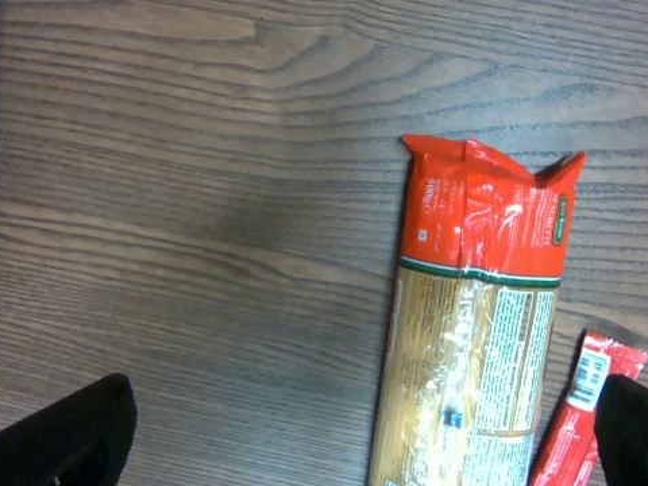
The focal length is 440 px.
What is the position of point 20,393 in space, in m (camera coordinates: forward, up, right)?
(0.278, -0.091, -0.182)

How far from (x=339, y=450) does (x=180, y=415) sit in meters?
0.098

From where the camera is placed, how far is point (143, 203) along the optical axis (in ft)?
0.839

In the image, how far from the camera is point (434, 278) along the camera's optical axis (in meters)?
0.210

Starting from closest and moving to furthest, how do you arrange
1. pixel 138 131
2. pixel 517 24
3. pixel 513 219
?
pixel 513 219 → pixel 517 24 → pixel 138 131

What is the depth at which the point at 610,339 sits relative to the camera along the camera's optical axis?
0.764 ft

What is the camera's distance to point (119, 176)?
0.256 metres

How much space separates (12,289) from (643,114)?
0.370 m

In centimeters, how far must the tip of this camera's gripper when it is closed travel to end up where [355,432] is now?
18.1

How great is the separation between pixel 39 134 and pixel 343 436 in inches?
9.65

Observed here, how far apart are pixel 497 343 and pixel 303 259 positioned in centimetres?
11.2

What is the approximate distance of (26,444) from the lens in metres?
0.072

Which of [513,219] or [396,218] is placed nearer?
[513,219]

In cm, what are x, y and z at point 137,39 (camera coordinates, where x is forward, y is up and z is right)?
(24.6, 11.0, -10.1)

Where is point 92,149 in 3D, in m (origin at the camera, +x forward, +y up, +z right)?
(0.255, 0.053, -0.129)

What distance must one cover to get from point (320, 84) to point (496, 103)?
0.312ft

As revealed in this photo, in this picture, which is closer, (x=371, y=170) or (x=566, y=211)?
(x=566, y=211)

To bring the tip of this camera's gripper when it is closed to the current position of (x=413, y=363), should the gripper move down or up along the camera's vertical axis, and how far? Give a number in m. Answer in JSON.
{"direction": "down", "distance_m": 0.028}

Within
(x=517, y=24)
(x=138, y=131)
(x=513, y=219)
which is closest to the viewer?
(x=513, y=219)

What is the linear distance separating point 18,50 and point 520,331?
1.004 ft

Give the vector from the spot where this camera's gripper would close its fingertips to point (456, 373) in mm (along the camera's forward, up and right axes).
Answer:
(118, -31, 59)

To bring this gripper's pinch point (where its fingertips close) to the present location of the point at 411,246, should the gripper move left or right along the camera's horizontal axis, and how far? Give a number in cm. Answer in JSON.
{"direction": "right", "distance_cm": 3.7}

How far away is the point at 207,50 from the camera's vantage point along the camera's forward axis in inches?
9.54

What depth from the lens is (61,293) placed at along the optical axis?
0.268 metres

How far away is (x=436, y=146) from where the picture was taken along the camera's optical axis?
22.4 centimetres

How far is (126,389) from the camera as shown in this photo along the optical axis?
0.319 ft

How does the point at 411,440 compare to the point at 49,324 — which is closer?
the point at 411,440
